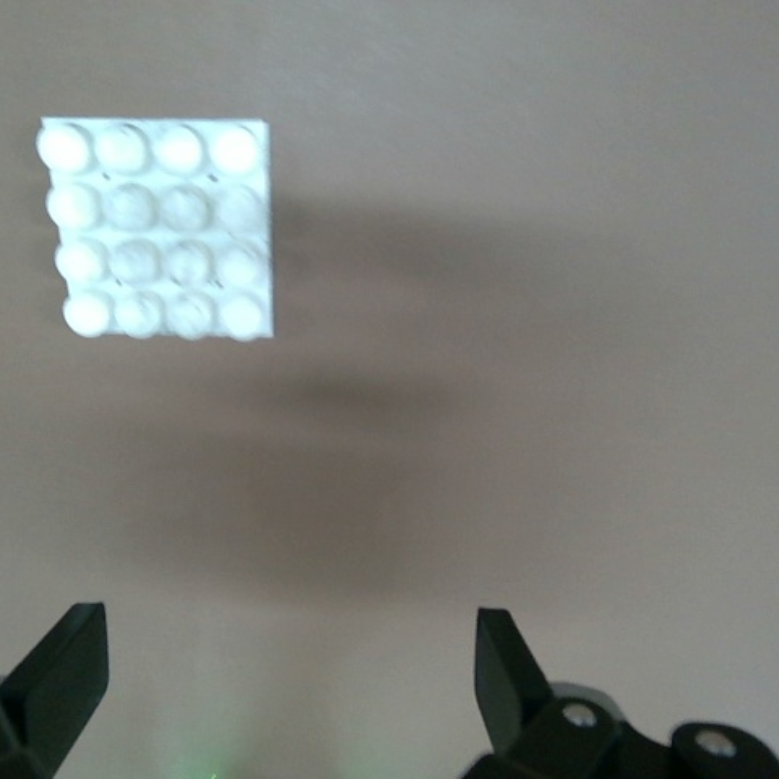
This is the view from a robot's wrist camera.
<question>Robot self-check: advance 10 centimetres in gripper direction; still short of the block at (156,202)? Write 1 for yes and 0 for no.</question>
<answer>1</answer>
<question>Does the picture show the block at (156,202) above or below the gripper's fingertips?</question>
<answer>The block at (156,202) appears above the gripper's fingertips in the picture.</answer>
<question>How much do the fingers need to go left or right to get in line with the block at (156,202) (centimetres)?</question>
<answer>Roughly 9.3 centimetres left.</answer>
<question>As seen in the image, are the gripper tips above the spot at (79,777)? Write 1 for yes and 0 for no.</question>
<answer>1.</answer>
